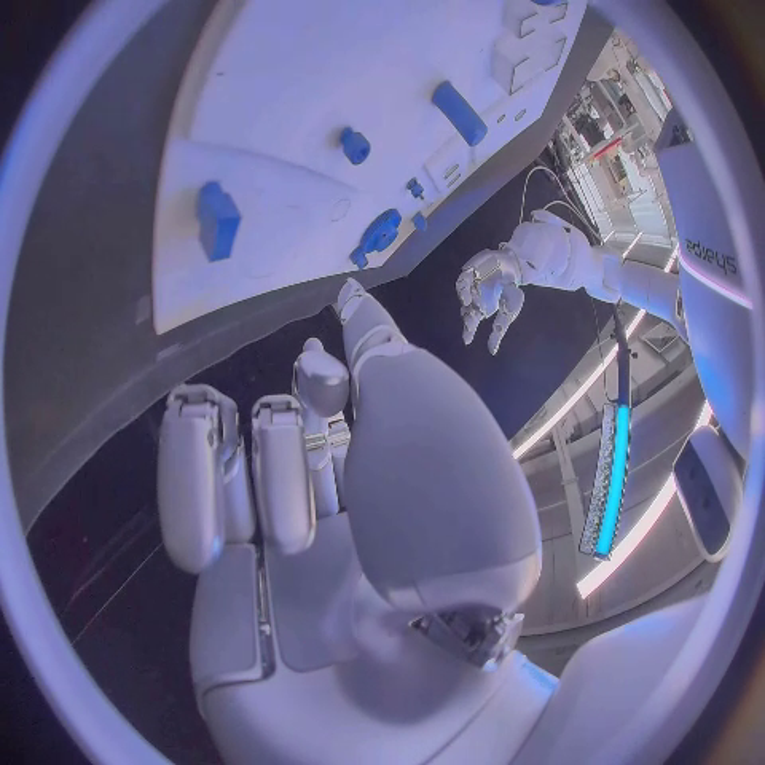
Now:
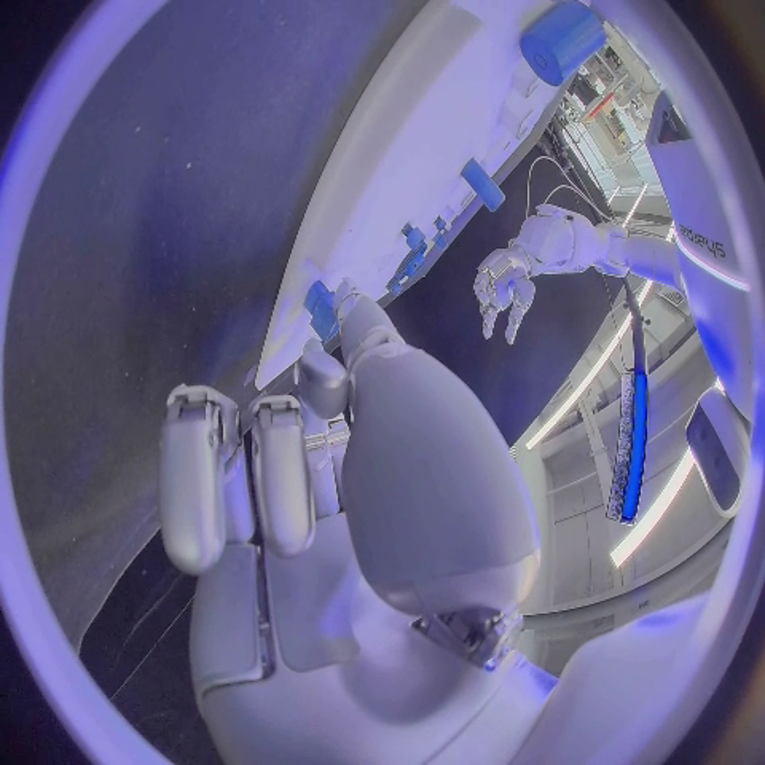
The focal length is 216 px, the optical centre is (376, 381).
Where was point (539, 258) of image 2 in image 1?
[532, 263]
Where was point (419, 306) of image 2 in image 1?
[400, 308]
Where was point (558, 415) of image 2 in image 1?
[531, 440]
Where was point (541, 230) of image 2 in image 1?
[535, 234]
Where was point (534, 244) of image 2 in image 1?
[527, 248]
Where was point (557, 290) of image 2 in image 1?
[542, 310]
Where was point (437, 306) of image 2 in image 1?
[418, 311]
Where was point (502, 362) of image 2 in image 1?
[480, 376]
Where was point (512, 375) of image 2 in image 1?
[489, 392]
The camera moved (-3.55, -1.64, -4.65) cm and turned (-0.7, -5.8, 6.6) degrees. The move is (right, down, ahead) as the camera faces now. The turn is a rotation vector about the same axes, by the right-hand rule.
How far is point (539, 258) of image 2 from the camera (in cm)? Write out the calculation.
Same point in image 1: (532, 263)
Lens distortion: too large to triangulate
Estimated depth ≈ 30.7 cm
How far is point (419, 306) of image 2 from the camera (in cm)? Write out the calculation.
Same point in image 1: (400, 308)
Lens distortion: too large to triangulate
Estimated depth ≈ 113.7 cm
